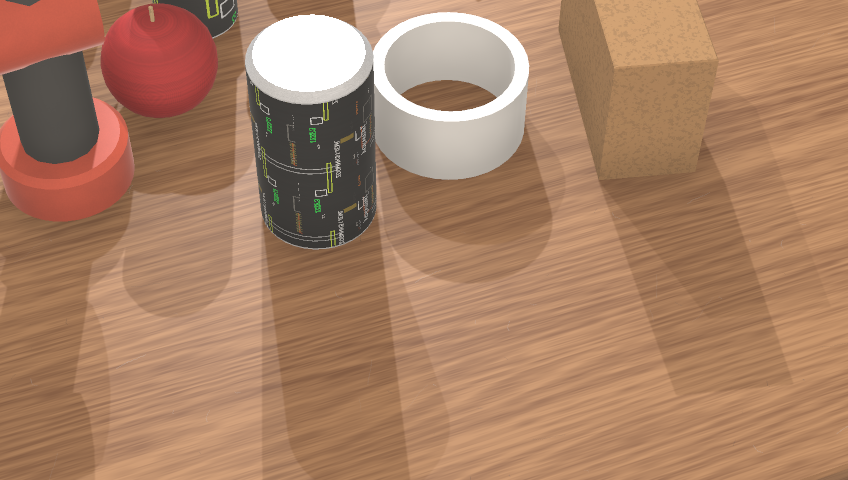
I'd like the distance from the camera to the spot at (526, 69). 0.877 meters
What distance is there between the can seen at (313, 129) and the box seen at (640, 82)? 0.186 meters
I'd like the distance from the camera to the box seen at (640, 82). 0.828 meters
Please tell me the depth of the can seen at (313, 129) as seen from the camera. 0.772 meters
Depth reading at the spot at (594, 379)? 0.794 meters
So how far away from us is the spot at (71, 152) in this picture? 0.840 meters
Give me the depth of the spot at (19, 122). 0.827 meters
